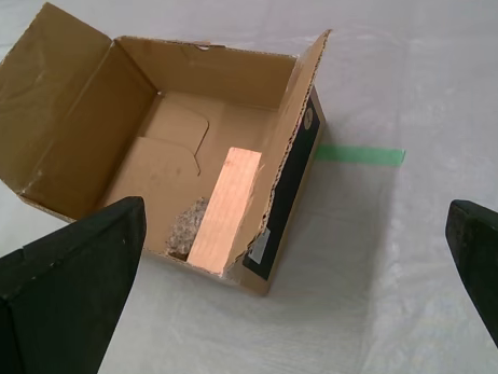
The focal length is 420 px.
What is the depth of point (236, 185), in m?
0.40
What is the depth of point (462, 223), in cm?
10.0
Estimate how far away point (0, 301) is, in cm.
5.7
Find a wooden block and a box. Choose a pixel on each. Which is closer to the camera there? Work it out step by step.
Wooden block: at (208, 255), depth ≈ 38.0 cm
Box: at (86, 121), depth ≈ 45.6 cm
Compare the depths: 38.0 < 45.6
Answer: wooden block
